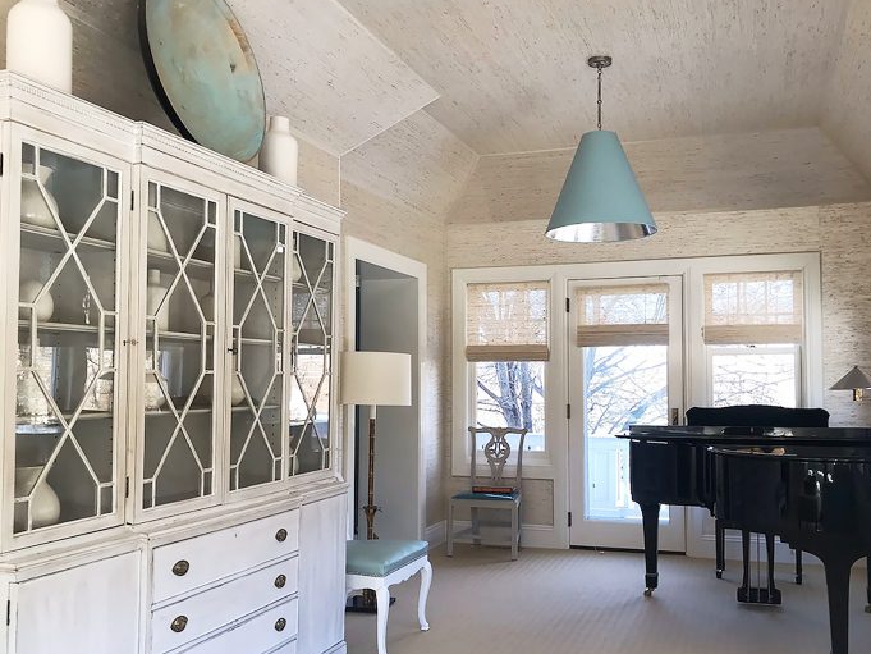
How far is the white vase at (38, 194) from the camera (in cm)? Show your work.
Endpoints: (41, 164), (40, 226)
True size: about 16.9 cm
Size in pixels = sqrt((41 - 40)^2 + (226 - 164)^2) = 62 px
Focal length: about 810 px
Depth = focal length * true size / size in pixels = 810 * 16.9 / 62 = 220.8 cm
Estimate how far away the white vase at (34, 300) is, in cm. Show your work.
Endpoints: (21, 283), (52, 315)
True size: about 12.1 cm
Size in pixels = sqrt((52 - 21)^2 + (315 - 283)^2) = 45 px
Depth = focal length * true size / size in pixels = 810 * 12.1 / 45 = 217.8 cm
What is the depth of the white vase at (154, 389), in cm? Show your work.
Endpoints: (155, 373), (154, 410)
True size: about 11.8 cm
Size in pixels = sqrt((155 - 154)^2 + (410 - 373)^2) = 37 px
Depth = focal length * true size / size in pixels = 810 * 11.8 / 37 = 258.3 cm
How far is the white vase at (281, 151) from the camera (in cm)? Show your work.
Endpoints: (280, 115), (278, 179)
True size: about 27.1 cm
Size in pixels = sqrt((280 - 278)^2 + (179 - 115)^2) = 64 px
Depth = focal length * true size / size in pixels = 810 * 27.1 / 64 = 343.0 cm
